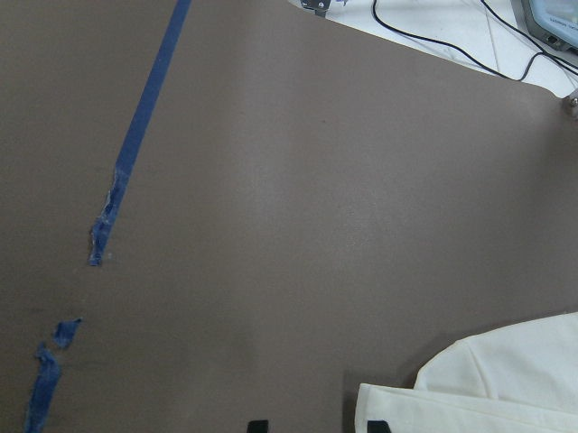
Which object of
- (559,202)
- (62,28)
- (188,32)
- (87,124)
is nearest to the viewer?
(87,124)

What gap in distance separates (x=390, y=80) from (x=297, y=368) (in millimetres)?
248

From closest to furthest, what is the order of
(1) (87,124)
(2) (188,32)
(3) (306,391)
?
(3) (306,391), (1) (87,124), (2) (188,32)

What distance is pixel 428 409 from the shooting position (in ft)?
0.761

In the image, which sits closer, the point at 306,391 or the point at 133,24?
the point at 306,391

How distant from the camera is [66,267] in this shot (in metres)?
0.213

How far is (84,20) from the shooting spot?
286mm

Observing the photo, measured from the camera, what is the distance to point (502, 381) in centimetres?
25.5

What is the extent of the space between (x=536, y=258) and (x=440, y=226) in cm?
8.0

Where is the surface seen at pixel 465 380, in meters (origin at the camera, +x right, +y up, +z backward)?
(0.104, -0.095, -0.247)

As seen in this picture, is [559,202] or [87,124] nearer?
[87,124]

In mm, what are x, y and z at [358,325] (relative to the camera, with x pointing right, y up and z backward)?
(40, -62, -245)

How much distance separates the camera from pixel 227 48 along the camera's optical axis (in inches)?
12.35

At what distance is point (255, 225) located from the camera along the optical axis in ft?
0.836

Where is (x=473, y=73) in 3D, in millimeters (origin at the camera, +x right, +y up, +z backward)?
(172, 136, -391)

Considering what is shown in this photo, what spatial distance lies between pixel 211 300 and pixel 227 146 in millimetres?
103

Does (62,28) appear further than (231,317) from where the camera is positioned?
Yes

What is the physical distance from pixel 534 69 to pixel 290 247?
0.569m

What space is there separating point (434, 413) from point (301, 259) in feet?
0.371

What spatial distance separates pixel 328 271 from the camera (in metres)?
0.255

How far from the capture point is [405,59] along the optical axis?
37.1 centimetres

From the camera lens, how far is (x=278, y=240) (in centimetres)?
25.5

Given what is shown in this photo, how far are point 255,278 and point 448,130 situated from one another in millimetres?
213
